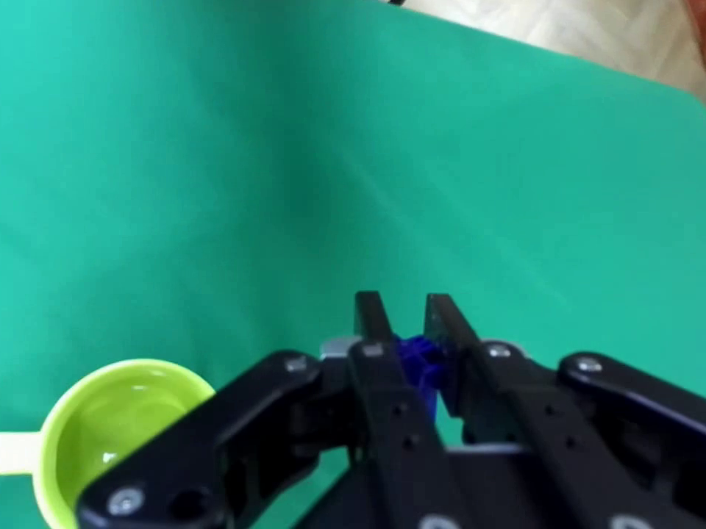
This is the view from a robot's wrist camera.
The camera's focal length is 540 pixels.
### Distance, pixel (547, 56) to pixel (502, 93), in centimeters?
8.3 cm

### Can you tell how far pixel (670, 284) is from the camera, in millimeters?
544 mm

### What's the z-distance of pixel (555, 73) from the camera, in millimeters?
564 mm

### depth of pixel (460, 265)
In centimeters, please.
45.0 cm

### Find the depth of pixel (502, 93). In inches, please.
20.7 in

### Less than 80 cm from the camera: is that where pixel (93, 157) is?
yes

